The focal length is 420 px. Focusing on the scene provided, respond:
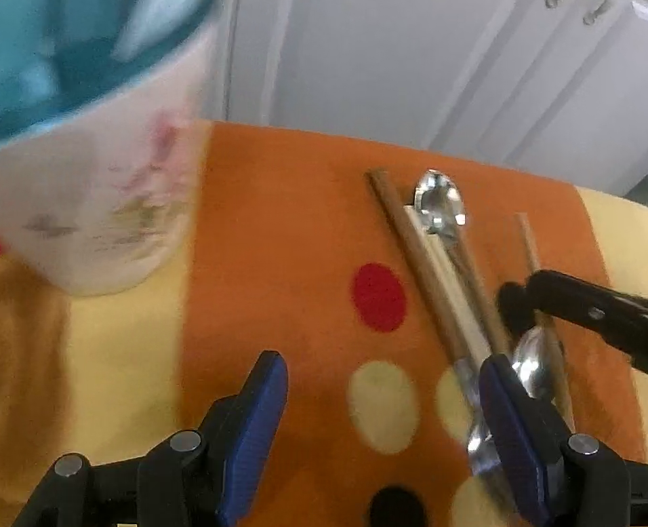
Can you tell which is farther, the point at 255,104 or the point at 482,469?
the point at 255,104

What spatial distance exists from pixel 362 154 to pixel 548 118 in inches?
22.20

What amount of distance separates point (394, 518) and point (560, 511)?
11.4 cm

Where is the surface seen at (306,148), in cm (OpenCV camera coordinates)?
(-1.1, -6.6, 23.5)

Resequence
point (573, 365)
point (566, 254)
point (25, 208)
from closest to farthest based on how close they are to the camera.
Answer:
1. point (25, 208)
2. point (573, 365)
3. point (566, 254)

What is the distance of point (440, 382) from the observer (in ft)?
0.603

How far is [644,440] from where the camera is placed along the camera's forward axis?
0.184 meters

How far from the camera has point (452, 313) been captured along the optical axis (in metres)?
0.196

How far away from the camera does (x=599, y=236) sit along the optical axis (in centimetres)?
25.5

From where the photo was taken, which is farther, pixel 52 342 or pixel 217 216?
pixel 217 216

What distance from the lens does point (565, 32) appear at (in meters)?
0.469

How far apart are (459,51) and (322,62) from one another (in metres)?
0.202

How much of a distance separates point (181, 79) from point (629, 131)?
0.833 meters

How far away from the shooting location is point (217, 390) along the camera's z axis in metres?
0.164

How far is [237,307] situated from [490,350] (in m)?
0.123

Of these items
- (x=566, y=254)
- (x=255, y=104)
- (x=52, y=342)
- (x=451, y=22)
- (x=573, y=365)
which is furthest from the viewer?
(x=255, y=104)

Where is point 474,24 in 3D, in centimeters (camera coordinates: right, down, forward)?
(19.7, -33.5, 48.5)

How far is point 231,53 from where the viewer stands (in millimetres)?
555

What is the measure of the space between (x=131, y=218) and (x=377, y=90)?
0.561 metres

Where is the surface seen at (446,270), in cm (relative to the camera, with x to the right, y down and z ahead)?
(6.2, 0.3, 20.8)

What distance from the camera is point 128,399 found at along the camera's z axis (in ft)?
0.506

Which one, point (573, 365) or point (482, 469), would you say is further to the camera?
point (573, 365)

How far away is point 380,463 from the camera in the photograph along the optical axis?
161mm
